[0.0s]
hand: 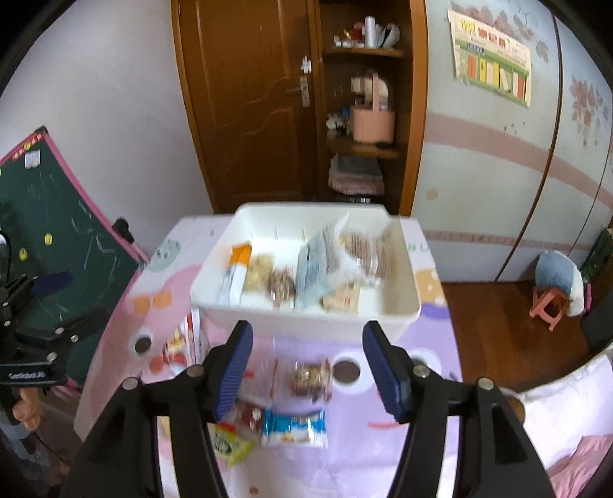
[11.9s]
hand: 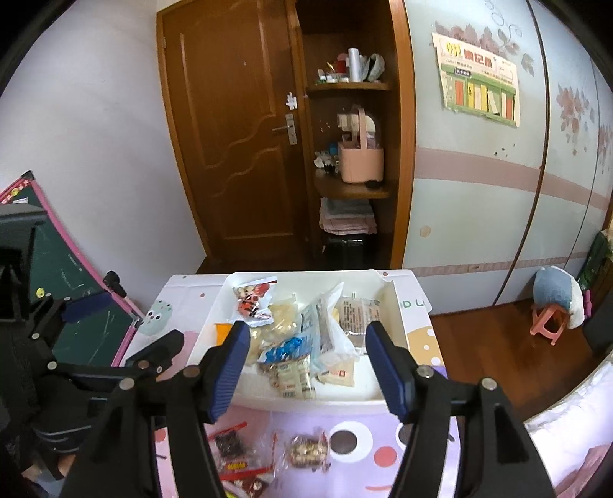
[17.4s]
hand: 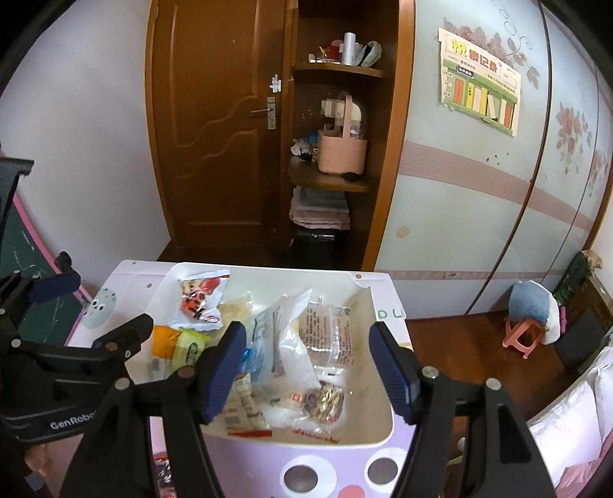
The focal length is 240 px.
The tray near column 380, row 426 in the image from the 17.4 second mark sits 19.2 centimeters from the camera.
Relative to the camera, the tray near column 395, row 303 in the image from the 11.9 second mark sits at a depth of 36.0 centimeters.
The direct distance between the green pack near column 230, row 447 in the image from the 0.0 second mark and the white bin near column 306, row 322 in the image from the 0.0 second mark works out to 19.4 centimeters.
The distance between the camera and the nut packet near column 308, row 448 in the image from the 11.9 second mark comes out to 23.4 centimeters.
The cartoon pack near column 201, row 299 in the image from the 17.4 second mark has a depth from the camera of 29.7 centimeters.
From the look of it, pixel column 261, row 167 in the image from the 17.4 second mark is 127.2 centimeters from the camera.
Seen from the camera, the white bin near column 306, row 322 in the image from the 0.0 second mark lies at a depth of 28.4 centimeters.
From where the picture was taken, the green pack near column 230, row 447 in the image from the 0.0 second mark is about 21.2 centimeters away.
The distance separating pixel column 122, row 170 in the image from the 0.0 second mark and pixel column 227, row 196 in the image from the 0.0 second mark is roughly 92.5 centimeters.
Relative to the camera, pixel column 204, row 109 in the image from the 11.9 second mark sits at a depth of 110.9 centimeters.
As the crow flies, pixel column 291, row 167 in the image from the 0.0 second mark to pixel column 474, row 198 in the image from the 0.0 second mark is 111.7 centimeters.
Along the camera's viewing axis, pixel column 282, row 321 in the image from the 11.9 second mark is 39.6 centimeters out.
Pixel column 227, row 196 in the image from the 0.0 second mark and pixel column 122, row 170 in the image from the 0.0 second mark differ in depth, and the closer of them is pixel column 122, row 170 in the image from the 0.0 second mark.
